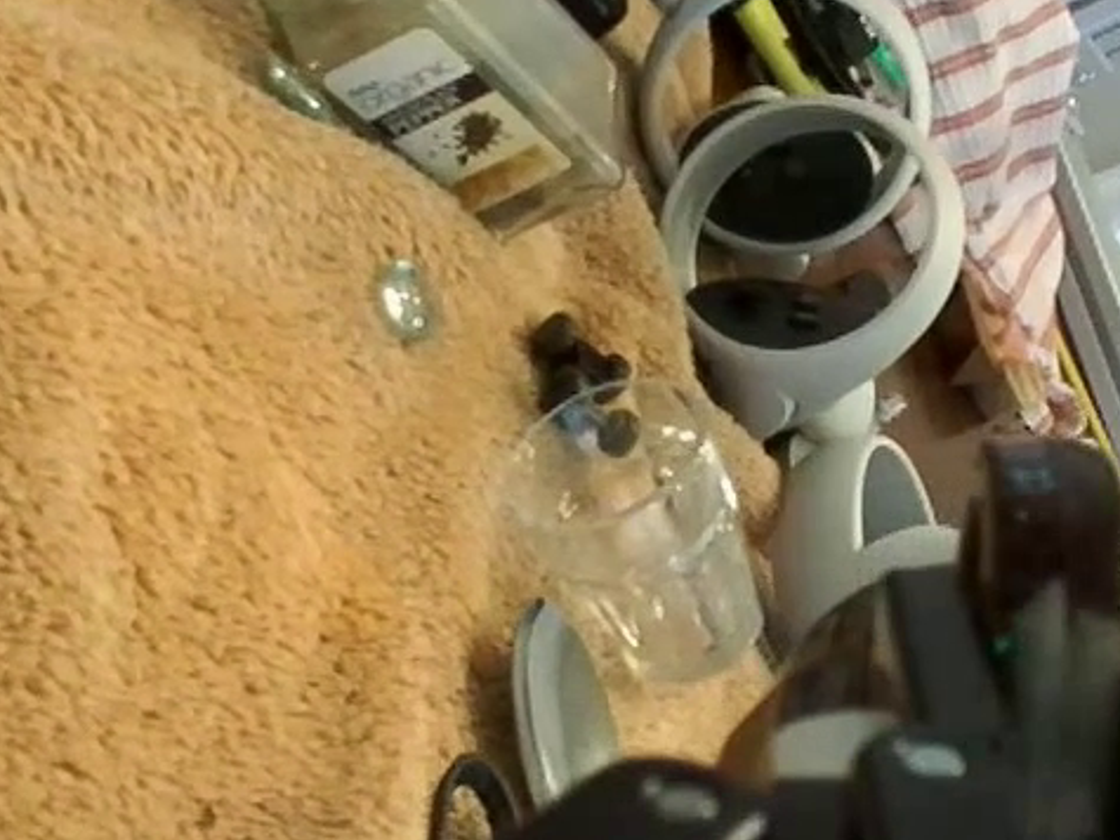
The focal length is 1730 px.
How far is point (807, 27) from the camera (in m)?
0.66
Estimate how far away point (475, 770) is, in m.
0.34
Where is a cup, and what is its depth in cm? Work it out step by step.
Location: (616, 470)
Edge pixels: (571, 399), (709, 675)
Apparent span = √((709 - 571)² + (675 - 399)²) = 309 px
Physical span ≈ 7.4 cm
Depth = focal length × physical span / apparent span = 1730 × 7.4 / 309 = 41.4 cm
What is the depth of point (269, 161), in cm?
34.3
